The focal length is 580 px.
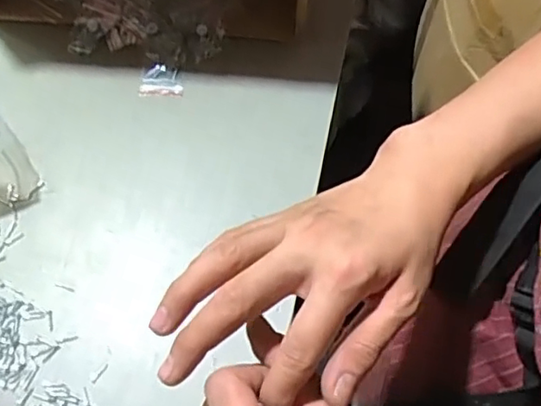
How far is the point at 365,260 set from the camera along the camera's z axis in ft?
0.92

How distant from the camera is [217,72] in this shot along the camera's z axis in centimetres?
54.6

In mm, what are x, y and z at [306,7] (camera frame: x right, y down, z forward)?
(33, -182, 534)

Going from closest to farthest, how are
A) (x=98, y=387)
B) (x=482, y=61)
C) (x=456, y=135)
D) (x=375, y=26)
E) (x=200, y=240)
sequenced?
1. (x=456, y=135)
2. (x=98, y=387)
3. (x=200, y=240)
4. (x=482, y=61)
5. (x=375, y=26)

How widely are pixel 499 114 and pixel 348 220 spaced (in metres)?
0.12

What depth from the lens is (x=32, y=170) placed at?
489mm

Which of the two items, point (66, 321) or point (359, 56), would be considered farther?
point (359, 56)

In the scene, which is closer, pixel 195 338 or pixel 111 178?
pixel 195 338

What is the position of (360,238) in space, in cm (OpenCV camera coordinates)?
(4.5, 1.8, 28.8)

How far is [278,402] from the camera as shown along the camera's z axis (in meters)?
0.29

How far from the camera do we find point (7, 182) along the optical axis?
0.48m

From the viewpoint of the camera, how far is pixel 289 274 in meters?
0.29

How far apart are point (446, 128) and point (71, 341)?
0.30m

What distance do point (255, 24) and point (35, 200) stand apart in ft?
0.85

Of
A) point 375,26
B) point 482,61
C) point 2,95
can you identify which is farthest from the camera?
point 375,26

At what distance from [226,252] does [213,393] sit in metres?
0.07

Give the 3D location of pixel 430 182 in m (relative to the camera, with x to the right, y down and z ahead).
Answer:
(0.088, -0.011, 0.317)

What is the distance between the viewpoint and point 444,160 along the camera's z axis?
12.73 inches

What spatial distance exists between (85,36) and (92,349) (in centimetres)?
29.6

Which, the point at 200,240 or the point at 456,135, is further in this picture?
the point at 200,240

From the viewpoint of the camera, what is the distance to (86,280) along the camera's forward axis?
0.45 meters

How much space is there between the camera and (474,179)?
0.32 meters

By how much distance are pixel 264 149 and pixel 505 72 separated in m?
0.21
